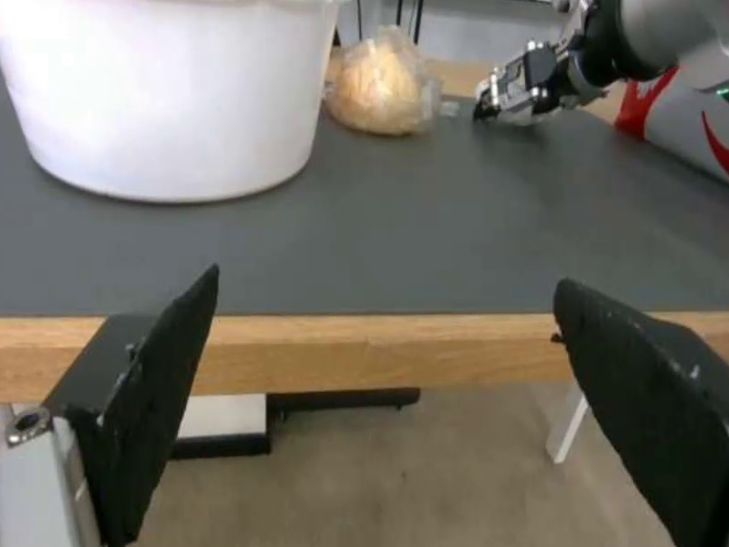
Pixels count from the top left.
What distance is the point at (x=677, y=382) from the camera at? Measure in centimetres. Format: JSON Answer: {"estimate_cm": 8.6}
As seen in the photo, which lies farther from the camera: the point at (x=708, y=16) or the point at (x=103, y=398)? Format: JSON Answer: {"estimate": "point at (x=708, y=16)"}
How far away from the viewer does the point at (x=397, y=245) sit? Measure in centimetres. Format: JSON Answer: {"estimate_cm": 26.9}
